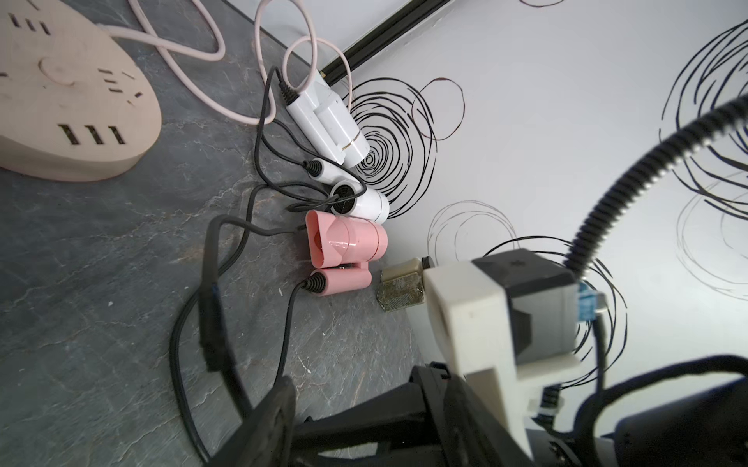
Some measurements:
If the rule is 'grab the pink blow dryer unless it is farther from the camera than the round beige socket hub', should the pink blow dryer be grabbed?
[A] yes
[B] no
[B]
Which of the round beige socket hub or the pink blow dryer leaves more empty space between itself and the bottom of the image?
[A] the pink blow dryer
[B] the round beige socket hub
[B]
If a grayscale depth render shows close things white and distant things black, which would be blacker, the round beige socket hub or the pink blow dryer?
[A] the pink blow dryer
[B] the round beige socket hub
[A]
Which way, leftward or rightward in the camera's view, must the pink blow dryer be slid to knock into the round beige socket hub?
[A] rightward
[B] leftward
[B]
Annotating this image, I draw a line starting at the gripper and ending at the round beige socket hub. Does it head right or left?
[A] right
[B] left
[B]
